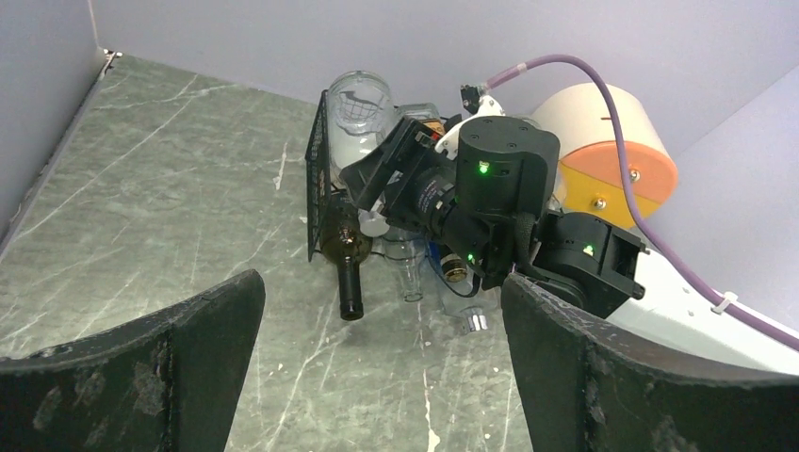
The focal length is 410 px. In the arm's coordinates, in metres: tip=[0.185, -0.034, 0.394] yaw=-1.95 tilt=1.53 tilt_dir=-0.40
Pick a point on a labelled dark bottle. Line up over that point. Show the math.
Labelled dark bottle: pixel (345, 244)
Spot straight below the gripper: (257, 442)
Offset right in the image ≈ 0.058 m
Offset up in the image ≈ 0.232 m
Image right, in the arm's axes = (cos(yaw), sin(yaw)) = (cos(-1.95), sin(-1.95)) = (-0.370, -0.929)
Image up, in the arm's axes = (-sin(yaw), cos(yaw)) = (0.929, -0.370)
Move = offset right · image right + offset up · image up = 0.058 · (-0.370, -0.929) + 0.232 · (0.929, -0.370) = (0.194, -0.140) m
New position = tip + move = (0.185, -0.034) + (0.194, -0.140) = (0.379, -0.174) m
Distance to move = √(0.194² + (-0.140)²) = 0.239 m
Lined up before the move (within 0.02 m)? 0.239 ≥ 0.02, so no
